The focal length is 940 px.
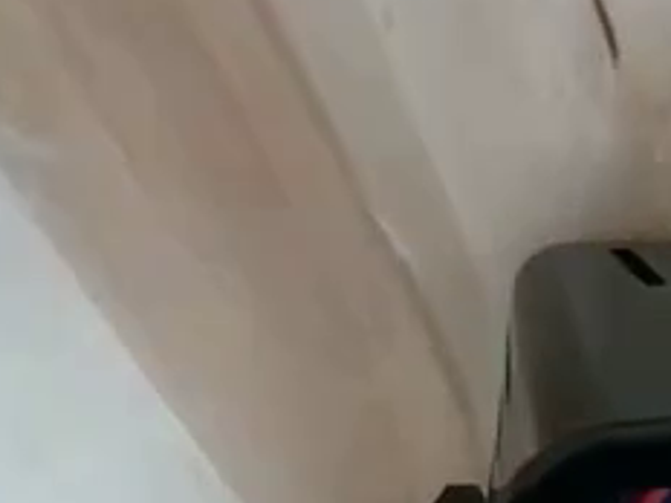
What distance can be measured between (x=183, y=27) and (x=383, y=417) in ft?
0.178

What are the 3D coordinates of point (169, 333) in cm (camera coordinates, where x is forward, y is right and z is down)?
(11.6, -2.0, 1.0)

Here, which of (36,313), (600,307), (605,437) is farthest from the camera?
(36,313)

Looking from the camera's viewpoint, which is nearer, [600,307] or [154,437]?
[600,307]

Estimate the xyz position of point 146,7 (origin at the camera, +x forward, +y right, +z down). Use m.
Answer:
(0.099, -0.019, -0.024)

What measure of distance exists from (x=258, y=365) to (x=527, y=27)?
51 mm

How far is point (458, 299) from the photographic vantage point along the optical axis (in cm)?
11.4

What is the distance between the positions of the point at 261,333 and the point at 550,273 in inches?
1.42

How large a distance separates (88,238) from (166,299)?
0.45 inches

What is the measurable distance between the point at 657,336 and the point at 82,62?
0.064 m

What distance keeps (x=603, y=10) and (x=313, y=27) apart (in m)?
0.030

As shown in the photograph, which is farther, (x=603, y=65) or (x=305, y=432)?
(x=305, y=432)

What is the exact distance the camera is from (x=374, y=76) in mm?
102

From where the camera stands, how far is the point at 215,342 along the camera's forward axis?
0.383ft

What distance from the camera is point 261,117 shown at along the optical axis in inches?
4.08

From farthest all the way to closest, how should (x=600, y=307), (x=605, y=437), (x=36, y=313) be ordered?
(x=36, y=313)
(x=600, y=307)
(x=605, y=437)

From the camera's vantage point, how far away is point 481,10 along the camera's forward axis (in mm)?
98

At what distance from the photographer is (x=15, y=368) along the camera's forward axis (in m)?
0.118

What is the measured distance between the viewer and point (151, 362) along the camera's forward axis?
118 mm

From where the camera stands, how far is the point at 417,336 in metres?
0.116

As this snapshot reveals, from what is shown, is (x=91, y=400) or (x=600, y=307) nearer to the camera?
(x=600, y=307)

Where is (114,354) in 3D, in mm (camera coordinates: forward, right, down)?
(118, -27, 13)

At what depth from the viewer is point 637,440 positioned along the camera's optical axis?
2.80 inches
